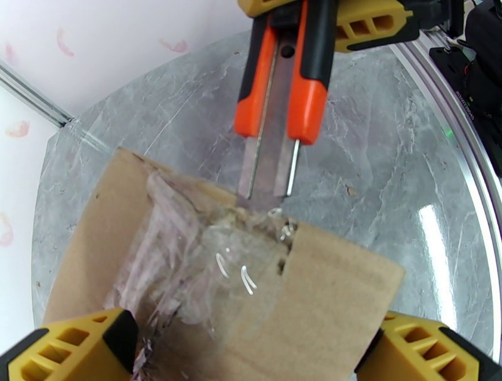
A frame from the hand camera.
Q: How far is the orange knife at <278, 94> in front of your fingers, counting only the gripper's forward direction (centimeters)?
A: 3.7 cm.
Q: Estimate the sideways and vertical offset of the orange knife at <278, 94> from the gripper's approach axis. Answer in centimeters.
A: 1.0 cm to the right and 7.6 cm up.
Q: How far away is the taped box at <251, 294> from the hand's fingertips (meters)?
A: 0.024 m.
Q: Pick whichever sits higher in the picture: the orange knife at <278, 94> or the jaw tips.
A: The orange knife at <278, 94>.
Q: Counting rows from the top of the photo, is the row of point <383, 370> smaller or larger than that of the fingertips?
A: Larger.
